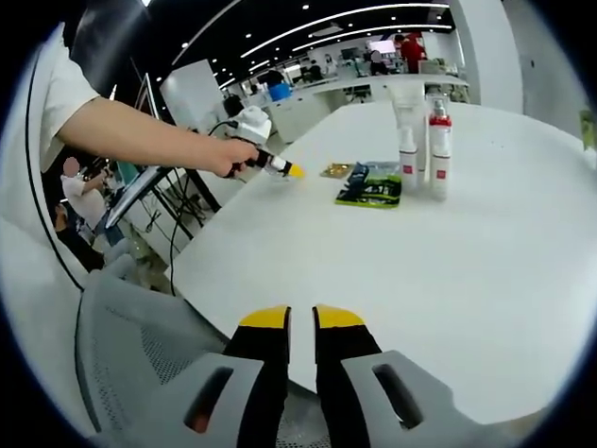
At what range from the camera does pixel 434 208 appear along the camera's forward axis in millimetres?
262

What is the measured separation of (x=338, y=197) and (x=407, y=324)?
0.25 metres

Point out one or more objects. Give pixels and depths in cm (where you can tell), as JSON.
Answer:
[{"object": "green sachet", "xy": [372, 186], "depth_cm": 34.9}, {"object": "grey chair", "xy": [139, 346]}]

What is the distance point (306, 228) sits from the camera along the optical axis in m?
0.33

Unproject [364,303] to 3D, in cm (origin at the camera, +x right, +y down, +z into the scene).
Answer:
(7.4, 9.1, 20.4)

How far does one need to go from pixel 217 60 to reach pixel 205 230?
18.053 ft

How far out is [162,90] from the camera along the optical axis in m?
3.13

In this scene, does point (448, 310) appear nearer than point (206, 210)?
Yes

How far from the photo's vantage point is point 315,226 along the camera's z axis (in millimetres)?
329

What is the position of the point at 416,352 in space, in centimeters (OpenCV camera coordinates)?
(11.5, 12.7, 14.1)

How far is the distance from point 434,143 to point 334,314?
0.894 feet

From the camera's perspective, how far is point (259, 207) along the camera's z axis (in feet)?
1.43

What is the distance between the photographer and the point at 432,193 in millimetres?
273

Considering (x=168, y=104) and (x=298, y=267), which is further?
(x=168, y=104)

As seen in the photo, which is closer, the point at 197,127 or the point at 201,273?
the point at 201,273

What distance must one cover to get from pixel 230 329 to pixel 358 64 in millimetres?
5366

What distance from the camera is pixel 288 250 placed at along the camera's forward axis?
0.31 metres

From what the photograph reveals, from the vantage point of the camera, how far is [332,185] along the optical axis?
402 mm
